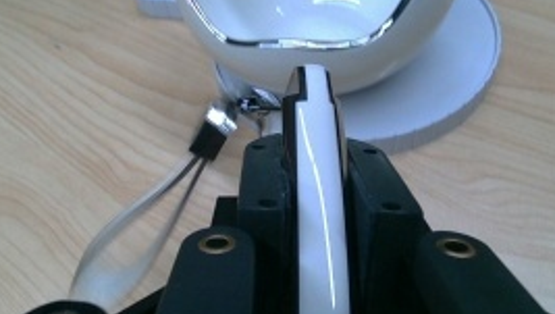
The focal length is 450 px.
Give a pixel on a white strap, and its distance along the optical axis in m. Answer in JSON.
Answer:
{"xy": [140, 217], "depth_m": 0.231}

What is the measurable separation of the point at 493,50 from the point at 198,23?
0.161 m

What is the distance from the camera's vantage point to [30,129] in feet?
0.906

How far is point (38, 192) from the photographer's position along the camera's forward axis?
0.248m

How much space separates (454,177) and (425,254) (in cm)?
16.4

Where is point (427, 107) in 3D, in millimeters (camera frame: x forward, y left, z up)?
(231, -76, 25)

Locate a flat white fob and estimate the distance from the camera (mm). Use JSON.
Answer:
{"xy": [312, 231], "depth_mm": 85}

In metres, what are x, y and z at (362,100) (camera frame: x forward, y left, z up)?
(0.239, -0.045, 0.029)

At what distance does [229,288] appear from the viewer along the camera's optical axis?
0.062 metres

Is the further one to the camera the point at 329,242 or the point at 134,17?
the point at 134,17

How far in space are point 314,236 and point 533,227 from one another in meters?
0.161

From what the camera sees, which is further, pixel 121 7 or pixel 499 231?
pixel 121 7

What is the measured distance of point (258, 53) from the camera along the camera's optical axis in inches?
7.49

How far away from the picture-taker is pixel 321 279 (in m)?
0.080

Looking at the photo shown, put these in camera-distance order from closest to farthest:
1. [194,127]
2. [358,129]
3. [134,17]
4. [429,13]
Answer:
[429,13] → [358,129] → [194,127] → [134,17]

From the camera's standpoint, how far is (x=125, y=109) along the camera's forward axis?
27.6 cm

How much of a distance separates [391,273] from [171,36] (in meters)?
0.271

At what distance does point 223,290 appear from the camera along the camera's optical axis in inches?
2.43

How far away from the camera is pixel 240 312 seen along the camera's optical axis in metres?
0.058
